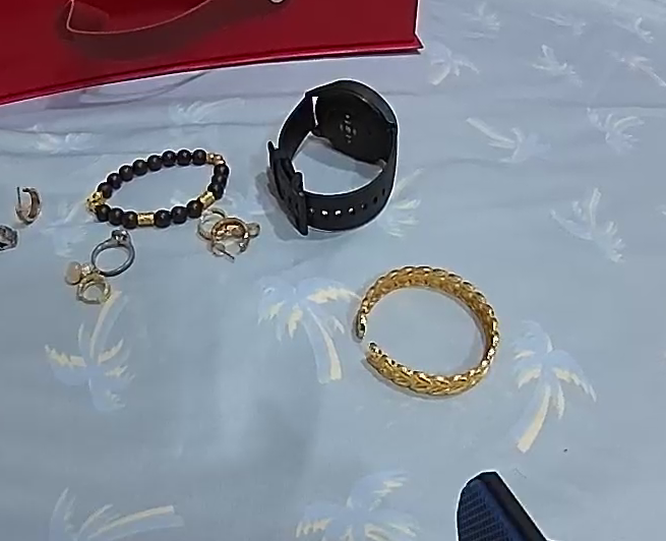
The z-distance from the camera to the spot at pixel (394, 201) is 31 centimetres.
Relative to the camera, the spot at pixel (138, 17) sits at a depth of 36 centimetres.
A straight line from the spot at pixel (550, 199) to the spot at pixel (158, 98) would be 24 centimetres long.
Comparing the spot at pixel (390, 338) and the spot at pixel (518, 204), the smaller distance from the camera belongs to the spot at pixel (390, 338).
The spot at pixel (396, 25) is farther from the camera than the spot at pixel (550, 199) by 9 centimetres.
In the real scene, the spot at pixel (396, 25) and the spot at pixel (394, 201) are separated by 17 centimetres, point to point.
